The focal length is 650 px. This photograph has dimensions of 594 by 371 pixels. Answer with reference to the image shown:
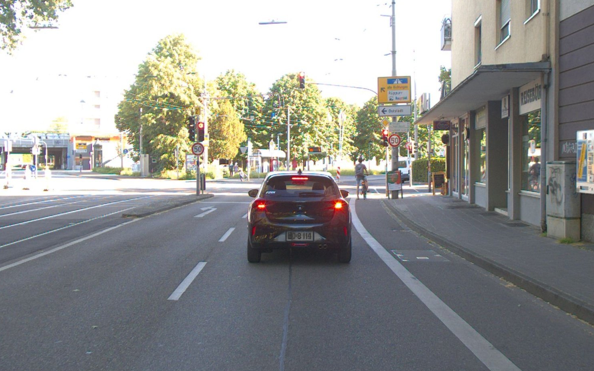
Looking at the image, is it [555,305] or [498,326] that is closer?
[498,326]

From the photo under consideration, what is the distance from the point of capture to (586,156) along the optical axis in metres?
10.7

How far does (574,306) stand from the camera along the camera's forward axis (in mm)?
7035

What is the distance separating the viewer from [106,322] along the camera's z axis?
21.4ft

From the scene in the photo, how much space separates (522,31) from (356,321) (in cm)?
1074

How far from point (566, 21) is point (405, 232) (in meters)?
6.10

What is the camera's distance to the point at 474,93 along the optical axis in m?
17.1

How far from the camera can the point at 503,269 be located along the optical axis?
30.7 ft

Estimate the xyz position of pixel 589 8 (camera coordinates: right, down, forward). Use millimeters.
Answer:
(5164, -2989, 11192)

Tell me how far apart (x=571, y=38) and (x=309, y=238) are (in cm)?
632

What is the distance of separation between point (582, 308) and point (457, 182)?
21032mm

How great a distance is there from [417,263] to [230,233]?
5.71 meters

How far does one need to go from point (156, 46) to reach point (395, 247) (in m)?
65.0

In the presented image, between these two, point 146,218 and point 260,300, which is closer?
point 260,300

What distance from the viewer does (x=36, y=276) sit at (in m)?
9.20

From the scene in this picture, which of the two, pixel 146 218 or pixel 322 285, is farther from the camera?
pixel 146 218

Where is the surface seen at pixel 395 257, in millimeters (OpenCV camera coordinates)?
(1775, 1220, 11614)

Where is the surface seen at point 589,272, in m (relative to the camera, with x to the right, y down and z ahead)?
(3.86, 1.10, 8.43)

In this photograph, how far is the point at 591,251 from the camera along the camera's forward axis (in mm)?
10139

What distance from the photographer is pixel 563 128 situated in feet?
40.0

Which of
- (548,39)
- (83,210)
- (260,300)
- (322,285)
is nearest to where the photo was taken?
(260,300)

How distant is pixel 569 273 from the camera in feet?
27.8

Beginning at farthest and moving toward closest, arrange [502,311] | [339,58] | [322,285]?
[339,58], [322,285], [502,311]
